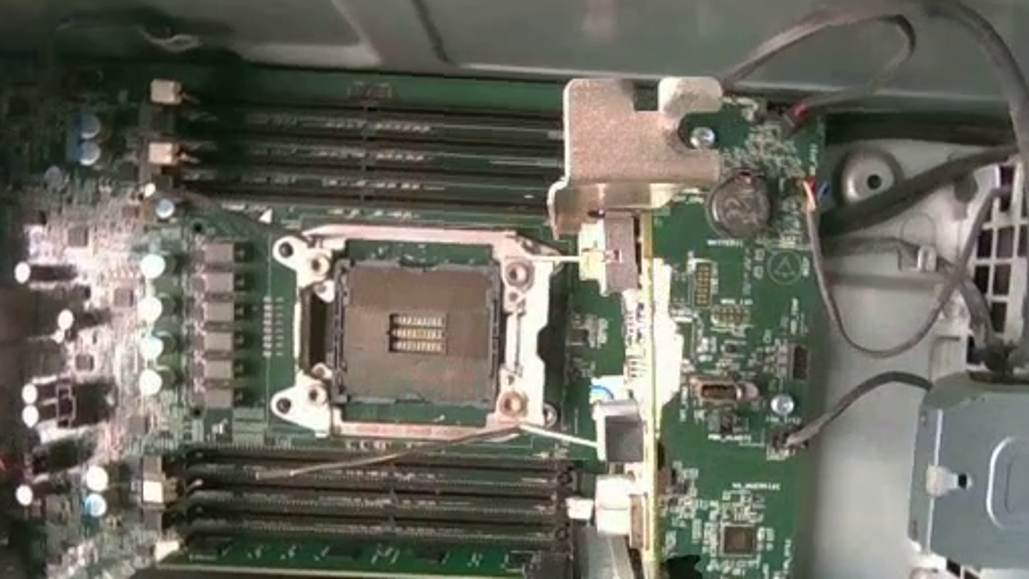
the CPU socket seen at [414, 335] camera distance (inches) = 11.2
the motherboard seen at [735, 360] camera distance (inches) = 11.5
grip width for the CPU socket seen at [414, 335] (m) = 0.085
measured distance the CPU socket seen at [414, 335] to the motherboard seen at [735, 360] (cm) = 11.7
